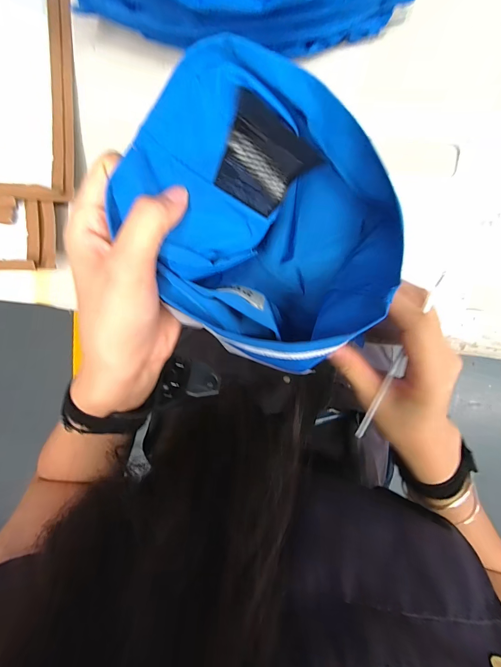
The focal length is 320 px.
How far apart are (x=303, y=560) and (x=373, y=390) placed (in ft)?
0.37

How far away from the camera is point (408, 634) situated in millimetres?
179

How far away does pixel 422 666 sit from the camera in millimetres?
165

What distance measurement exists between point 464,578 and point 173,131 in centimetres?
32.4

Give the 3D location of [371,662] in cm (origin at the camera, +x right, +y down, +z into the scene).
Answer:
(5.5, 14.8, 15.7)

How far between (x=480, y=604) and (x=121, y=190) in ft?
1.06

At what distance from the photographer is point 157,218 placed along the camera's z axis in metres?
0.16

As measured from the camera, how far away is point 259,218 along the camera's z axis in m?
0.18

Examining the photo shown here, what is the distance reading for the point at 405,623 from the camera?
0.19 m

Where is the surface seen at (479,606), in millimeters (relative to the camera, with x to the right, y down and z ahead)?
(141, 168, 213)

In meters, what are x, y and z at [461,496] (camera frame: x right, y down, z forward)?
(0.183, 0.140, 0.292)

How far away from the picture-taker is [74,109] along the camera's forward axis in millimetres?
252

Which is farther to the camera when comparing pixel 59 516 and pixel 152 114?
pixel 59 516

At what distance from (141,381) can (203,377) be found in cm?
6.4

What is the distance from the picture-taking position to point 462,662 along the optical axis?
18.1 centimetres

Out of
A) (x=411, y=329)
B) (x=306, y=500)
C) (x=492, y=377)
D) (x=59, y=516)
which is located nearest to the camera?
(x=411, y=329)

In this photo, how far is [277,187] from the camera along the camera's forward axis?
6.07 inches

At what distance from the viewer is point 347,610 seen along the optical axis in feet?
0.58

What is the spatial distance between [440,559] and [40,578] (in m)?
0.34

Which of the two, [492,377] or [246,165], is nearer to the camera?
[246,165]

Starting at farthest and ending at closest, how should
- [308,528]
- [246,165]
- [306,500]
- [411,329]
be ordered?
[306,500], [308,528], [411,329], [246,165]

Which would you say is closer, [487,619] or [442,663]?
[442,663]

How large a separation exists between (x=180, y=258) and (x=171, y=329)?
5.0cm
